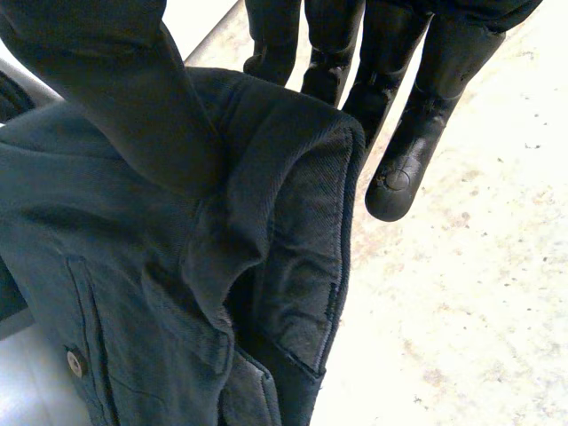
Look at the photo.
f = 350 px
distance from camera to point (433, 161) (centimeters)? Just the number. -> 69.1
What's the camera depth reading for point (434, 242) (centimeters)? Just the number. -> 67.4
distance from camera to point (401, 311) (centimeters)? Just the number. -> 68.3
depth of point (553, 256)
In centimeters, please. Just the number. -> 59.7
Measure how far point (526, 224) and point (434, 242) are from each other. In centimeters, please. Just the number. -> 15.7
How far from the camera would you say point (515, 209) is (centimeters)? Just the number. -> 62.7
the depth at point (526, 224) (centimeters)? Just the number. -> 61.7
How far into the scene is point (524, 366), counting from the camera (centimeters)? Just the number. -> 59.6
